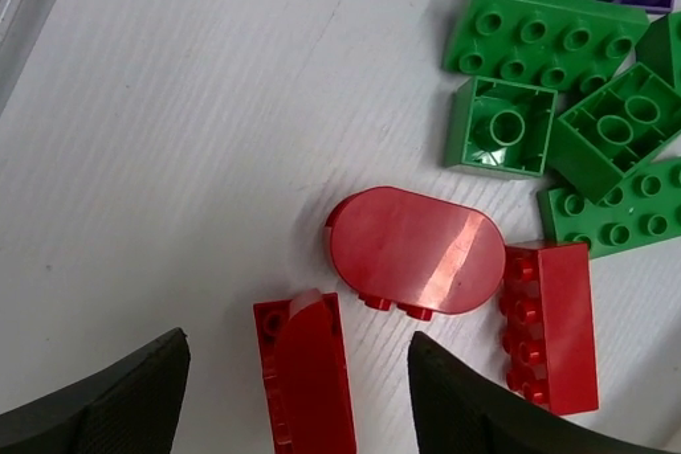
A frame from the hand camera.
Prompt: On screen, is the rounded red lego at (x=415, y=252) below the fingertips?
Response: no

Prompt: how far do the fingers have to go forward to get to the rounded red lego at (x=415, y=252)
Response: 41 mm

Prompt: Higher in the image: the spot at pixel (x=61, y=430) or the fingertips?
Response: the fingertips

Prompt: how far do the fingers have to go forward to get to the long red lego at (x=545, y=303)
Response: 32 mm

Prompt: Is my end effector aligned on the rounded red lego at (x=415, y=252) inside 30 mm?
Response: no

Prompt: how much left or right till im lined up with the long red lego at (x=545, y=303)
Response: 88 mm to the right

